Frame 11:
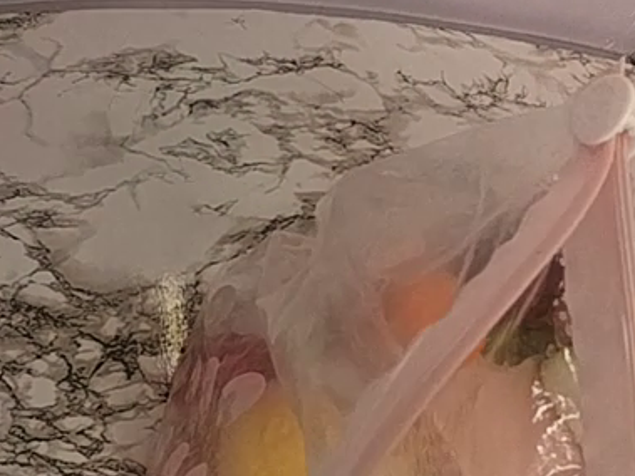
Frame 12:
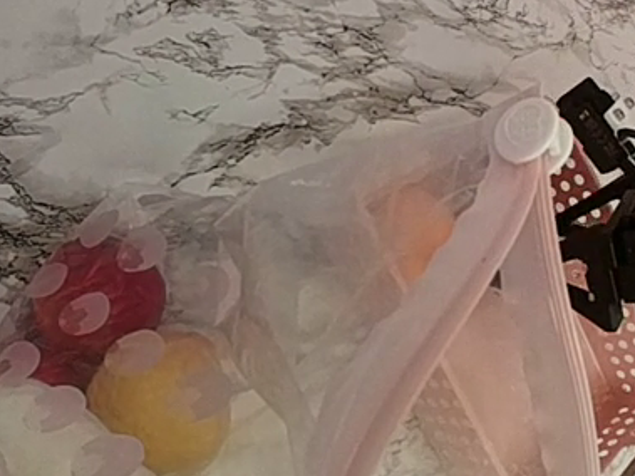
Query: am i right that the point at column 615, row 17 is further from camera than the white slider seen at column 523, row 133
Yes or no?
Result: yes
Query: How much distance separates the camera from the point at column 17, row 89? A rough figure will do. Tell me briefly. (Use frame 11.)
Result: Roughly 16 inches from the viewpoint.
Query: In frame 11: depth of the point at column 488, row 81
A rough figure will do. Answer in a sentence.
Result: The point at column 488, row 81 sits about 23 inches away.
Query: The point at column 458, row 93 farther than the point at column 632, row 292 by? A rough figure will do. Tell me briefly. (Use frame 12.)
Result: Close to 7 inches.
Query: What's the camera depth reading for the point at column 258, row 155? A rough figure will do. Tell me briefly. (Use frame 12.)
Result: Roughly 15 inches.
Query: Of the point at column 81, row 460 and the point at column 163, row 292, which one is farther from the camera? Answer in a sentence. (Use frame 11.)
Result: That's the point at column 163, row 292.
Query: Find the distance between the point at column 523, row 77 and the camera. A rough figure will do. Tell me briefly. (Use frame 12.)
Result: Somewhere near 21 inches.
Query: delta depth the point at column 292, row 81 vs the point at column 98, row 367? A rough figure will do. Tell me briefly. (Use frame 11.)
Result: Estimated 6 inches.
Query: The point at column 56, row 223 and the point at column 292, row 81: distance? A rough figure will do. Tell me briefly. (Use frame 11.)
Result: Just about 10 inches.
